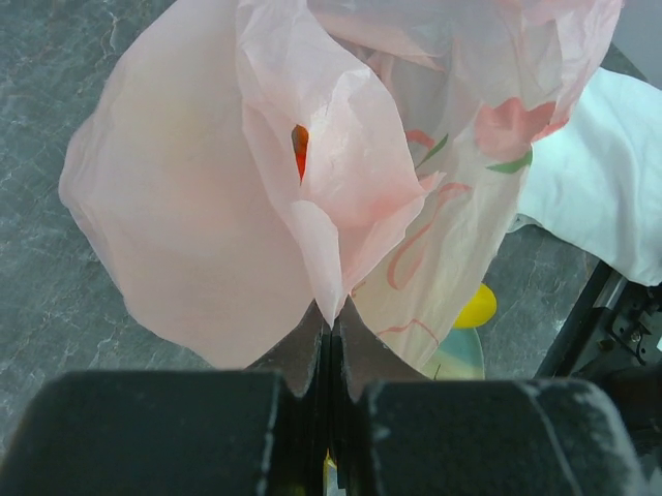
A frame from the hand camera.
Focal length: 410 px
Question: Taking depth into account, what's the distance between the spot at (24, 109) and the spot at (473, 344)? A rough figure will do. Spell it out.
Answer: Fifty centimetres.

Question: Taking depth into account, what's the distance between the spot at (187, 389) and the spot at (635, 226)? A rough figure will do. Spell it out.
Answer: Sixty-one centimetres.

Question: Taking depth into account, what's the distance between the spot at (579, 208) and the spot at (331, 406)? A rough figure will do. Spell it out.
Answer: Fifty-one centimetres.

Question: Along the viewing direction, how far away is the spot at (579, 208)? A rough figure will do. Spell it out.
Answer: Fifty centimetres.

